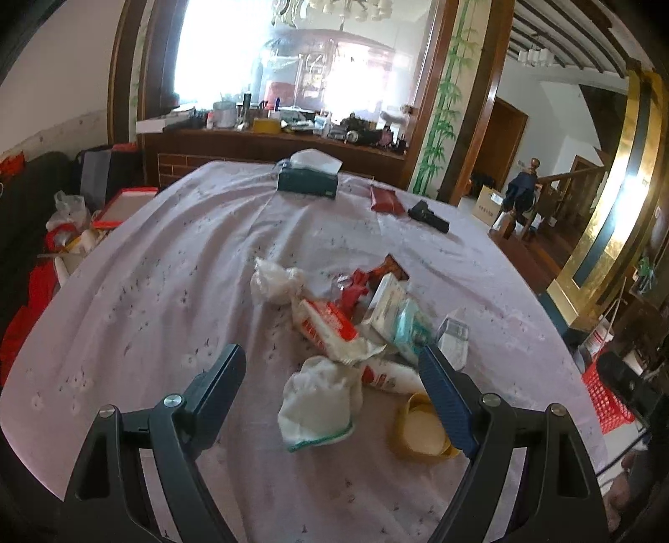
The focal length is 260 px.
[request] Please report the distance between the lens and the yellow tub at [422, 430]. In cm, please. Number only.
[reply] 21.1
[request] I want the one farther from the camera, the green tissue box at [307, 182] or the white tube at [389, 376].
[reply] green tissue box
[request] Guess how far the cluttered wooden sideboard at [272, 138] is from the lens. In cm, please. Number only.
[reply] 81.5
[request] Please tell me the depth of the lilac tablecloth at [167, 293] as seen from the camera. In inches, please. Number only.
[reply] 11.0
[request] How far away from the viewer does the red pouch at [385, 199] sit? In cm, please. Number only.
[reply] 64.8
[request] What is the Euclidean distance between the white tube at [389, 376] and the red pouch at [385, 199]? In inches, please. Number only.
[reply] 20.5
